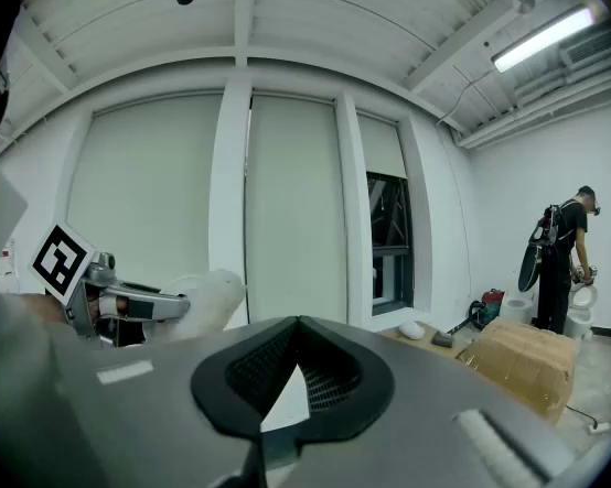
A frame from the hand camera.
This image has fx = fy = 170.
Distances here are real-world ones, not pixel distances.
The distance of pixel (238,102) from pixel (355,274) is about 63.7in.
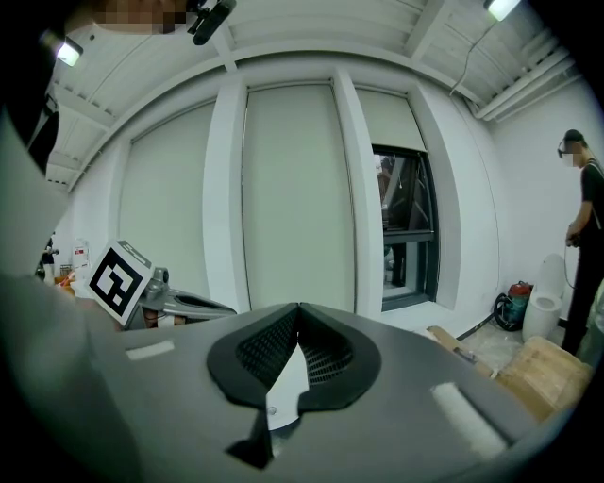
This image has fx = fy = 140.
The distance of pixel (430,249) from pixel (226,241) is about 68.2in.
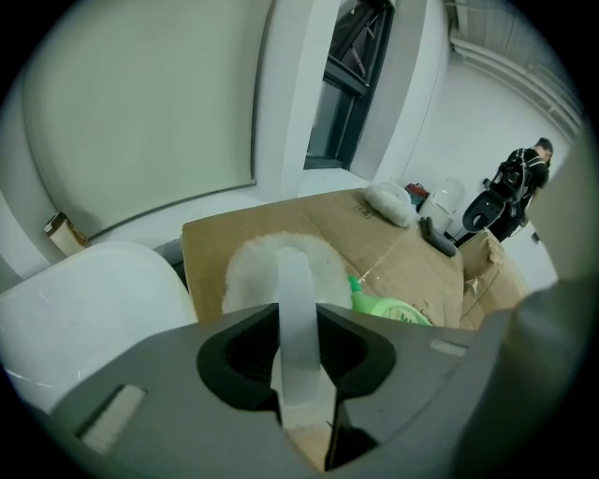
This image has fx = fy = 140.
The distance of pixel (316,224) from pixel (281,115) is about 13.3in.
